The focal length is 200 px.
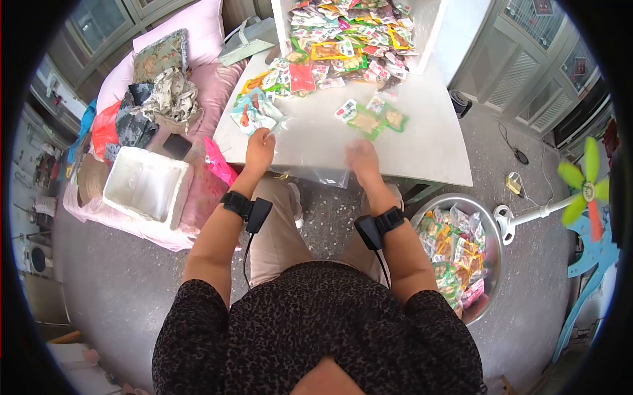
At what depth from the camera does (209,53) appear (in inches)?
26.25

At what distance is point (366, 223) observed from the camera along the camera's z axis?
364 mm

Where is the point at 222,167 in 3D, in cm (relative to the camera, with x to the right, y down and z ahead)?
(-26.5, -8.5, 51.3)

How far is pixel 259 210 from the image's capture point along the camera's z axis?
371 mm

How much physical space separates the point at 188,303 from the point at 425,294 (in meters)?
0.333

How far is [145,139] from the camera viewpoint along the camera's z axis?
582 millimetres

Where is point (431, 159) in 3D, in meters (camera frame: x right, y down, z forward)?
(0.321, -0.108, 0.501)

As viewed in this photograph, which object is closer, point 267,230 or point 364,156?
point 364,156

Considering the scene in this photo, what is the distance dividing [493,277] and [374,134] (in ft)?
3.297

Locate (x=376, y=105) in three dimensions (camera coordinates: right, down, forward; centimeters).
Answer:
(17.3, -27.3, 53.4)

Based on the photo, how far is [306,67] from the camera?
547mm

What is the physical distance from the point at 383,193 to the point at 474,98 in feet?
4.229

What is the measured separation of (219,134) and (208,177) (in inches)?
6.48

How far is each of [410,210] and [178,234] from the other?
3.230ft

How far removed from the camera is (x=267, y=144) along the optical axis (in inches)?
15.88

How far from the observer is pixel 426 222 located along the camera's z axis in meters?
0.792

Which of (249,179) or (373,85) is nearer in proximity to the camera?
(249,179)

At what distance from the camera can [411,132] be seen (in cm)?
53.2

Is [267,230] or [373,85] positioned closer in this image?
[267,230]

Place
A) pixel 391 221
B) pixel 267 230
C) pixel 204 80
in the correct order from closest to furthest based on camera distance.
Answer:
pixel 391 221, pixel 267 230, pixel 204 80

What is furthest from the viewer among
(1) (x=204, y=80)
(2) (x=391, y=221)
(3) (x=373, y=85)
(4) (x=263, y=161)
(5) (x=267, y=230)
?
(1) (x=204, y=80)

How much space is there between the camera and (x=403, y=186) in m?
0.952

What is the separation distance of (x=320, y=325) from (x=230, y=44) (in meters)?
1.149
